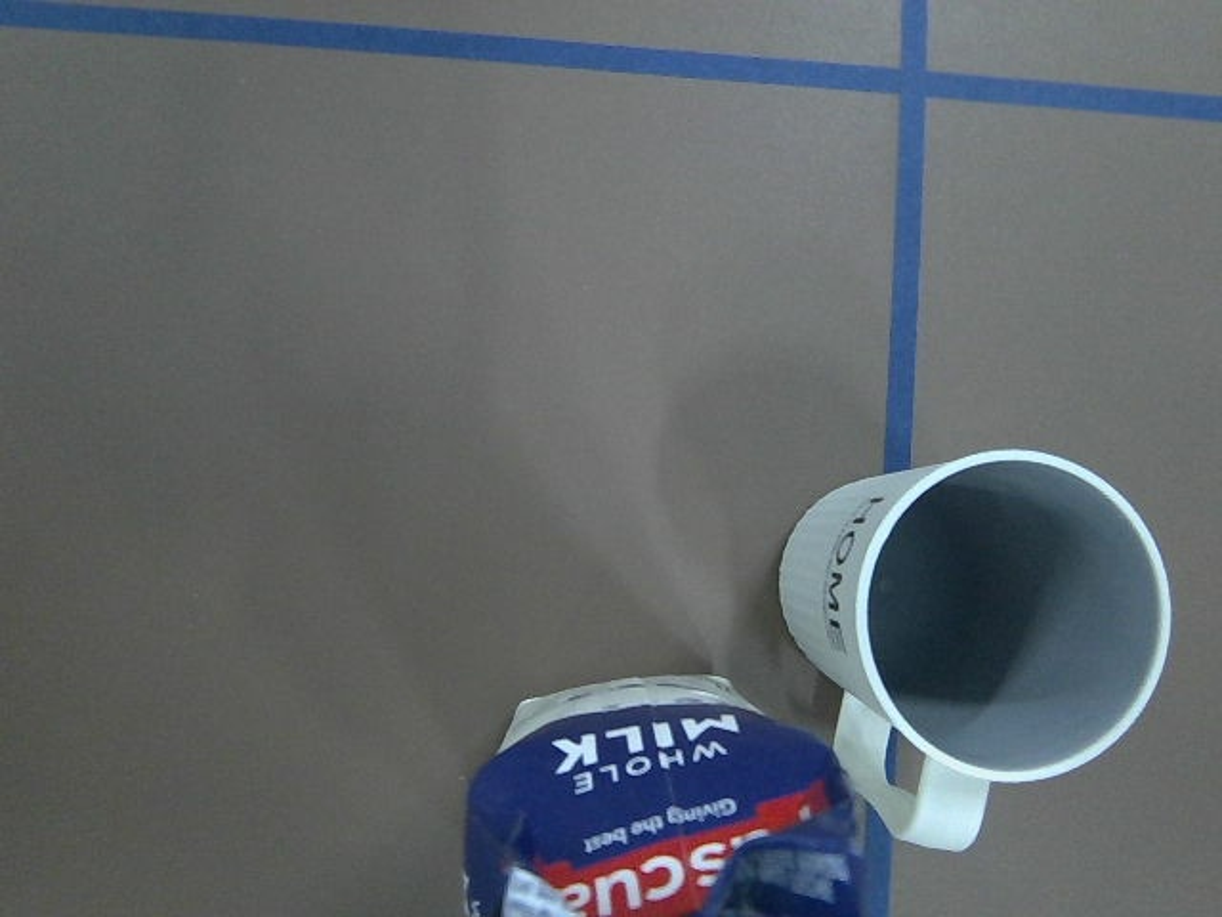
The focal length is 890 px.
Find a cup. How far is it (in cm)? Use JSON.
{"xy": [982, 597], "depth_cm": 30.9}
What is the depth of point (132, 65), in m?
0.314
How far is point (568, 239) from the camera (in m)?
0.319
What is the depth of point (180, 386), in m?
0.309
